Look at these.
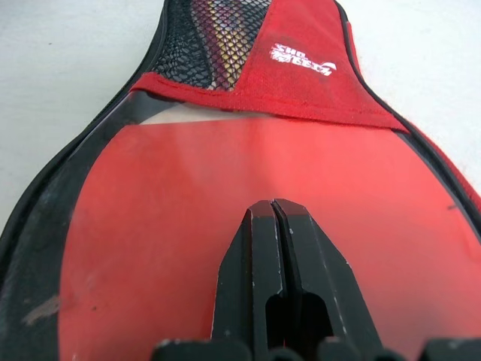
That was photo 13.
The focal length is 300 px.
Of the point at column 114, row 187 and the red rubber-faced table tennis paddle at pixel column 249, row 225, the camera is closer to the red rubber-faced table tennis paddle at pixel column 249, row 225.
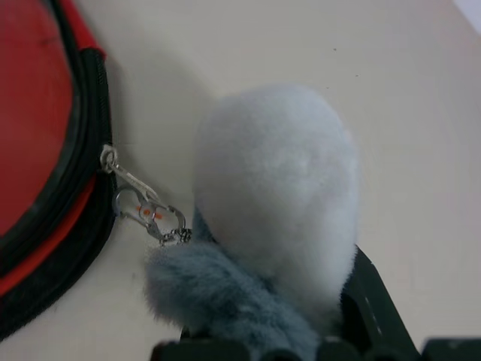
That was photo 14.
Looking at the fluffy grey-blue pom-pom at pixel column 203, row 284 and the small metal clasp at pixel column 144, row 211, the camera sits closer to the fluffy grey-blue pom-pom.
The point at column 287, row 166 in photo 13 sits 0.12 m from the camera.
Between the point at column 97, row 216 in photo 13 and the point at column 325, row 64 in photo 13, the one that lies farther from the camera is the point at column 325, row 64 in photo 13.
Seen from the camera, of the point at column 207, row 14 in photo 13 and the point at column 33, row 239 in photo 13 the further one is the point at column 207, row 14 in photo 13.
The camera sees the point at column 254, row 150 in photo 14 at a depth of 0.06 m.
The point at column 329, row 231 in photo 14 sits 0.06 m from the camera.
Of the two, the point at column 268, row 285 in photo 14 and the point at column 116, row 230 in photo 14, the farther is the point at column 116, row 230 in photo 14.
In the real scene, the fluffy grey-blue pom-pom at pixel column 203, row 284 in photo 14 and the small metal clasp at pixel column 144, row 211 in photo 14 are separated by 0.10 m, point to point.
